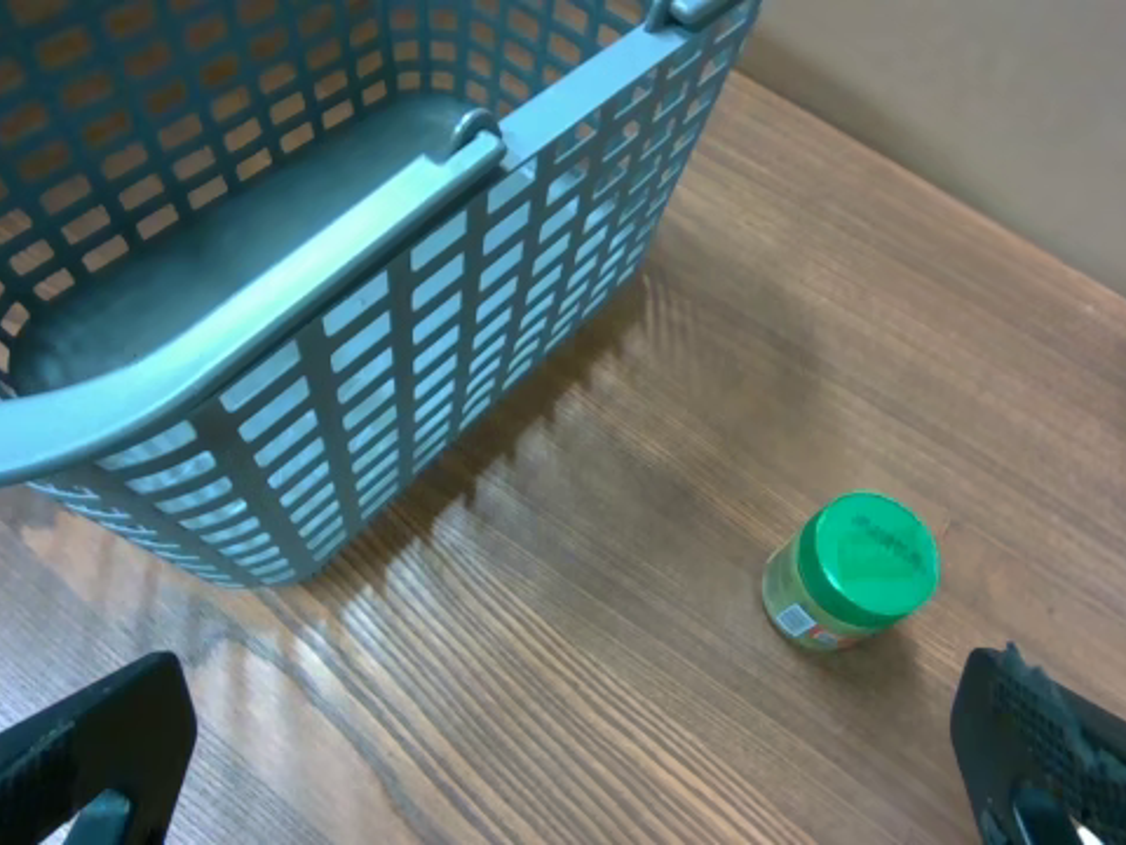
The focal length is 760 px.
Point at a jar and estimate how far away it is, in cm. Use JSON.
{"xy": [852, 573], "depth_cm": 37.5}
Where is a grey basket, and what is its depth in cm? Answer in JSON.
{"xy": [228, 226], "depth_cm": 51.0}
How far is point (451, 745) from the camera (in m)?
0.392
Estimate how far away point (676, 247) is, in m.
0.579
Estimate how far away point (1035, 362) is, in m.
0.567
